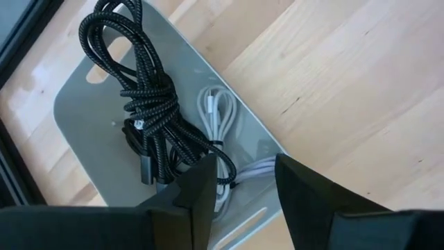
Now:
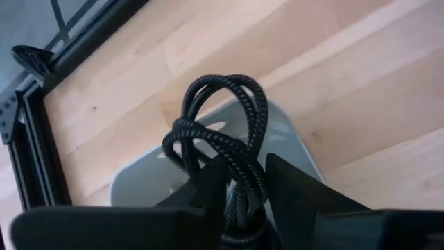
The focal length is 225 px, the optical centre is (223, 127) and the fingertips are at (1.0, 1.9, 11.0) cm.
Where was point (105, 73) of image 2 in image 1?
[46, 59]
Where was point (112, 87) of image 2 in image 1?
[54, 69]
